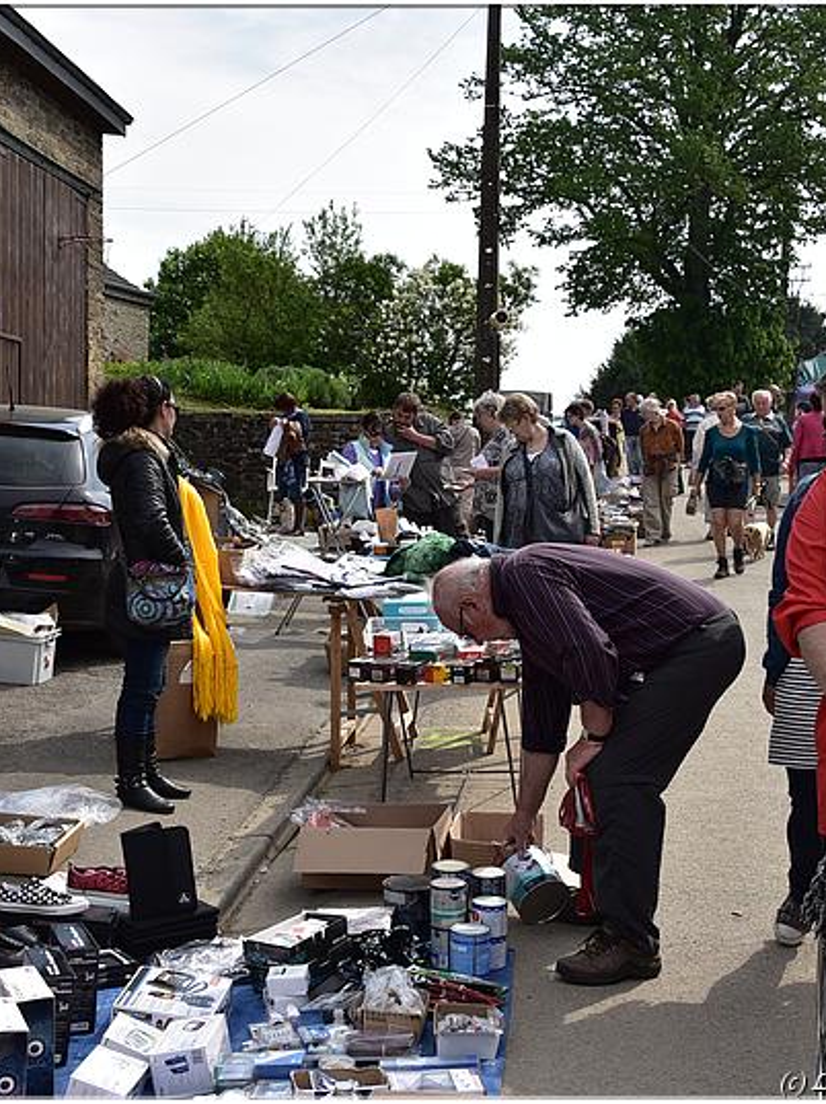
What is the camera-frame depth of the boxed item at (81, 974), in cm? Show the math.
Opposite edges: (66, 920), (92, 1033)
Actual size across the line of sight ≈ 37.6 cm
Apparent size = √((92 − 66)² + (1033 − 920)²) = 116 px
Focal length ≈ 1500 px
Depth = focal length × actual size ÷ apparent size = 1500 × 37.6 ÷ 116 = 486.2 cm
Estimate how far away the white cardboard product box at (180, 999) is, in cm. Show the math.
Opposite edges: (123, 989), (226, 1006)
Actual size across the line of sight ≈ 32.9 cm
Apparent size = √((226 − 123)² + (1006 − 989)²) = 104 px
Depth = focal length × actual size ÷ apparent size = 1500 × 32.9 ÷ 104 = 474.5 cm
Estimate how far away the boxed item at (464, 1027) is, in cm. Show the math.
Opposite edges: (432, 1031), (504, 1031)
Actual size across the line of sight ≈ 21.5 cm
Apparent size = 504 − 432 = 72 px
Depth = focal length × actual size ÷ apparent size = 1500 × 21.5 ÷ 72 = 447.9 cm
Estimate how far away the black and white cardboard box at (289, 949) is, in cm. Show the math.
Opposite edges: (242, 942), (347, 932)
Actual size across the line of sight ≈ 35.7 cm
Apparent size = √((347 − 242)² + (942 − 932)²) = 105 px
Depth = focal length × actual size ÷ apparent size = 1500 × 35.7 ÷ 105 = 510.0 cm
